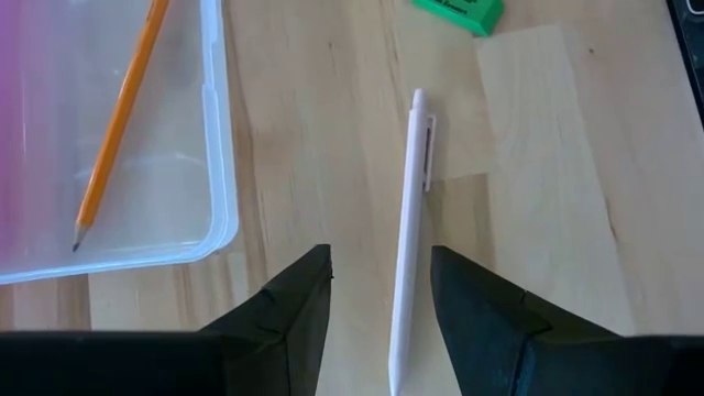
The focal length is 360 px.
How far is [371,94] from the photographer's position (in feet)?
0.564

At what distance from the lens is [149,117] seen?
0.183 m

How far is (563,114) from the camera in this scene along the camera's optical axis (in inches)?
6.35

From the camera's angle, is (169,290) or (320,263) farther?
(169,290)

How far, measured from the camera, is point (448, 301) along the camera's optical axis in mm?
90

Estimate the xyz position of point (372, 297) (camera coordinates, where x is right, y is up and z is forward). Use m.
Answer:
(0.008, -0.044, 0.165)

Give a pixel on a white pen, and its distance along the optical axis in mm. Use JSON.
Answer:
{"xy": [413, 209], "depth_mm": 164}

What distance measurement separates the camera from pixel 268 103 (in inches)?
6.96

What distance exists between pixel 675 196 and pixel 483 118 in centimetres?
8.9

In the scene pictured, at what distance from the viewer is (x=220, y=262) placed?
0.571ft

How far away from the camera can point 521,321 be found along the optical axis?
0.062 metres

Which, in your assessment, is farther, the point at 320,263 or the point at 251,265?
the point at 251,265

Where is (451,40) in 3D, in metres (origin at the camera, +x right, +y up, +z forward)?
(0.046, 0.077, 0.170)

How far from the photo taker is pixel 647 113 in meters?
0.157

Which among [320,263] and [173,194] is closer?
[320,263]

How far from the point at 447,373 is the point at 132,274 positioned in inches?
6.30

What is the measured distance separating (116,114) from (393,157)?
142 mm

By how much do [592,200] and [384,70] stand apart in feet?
0.367
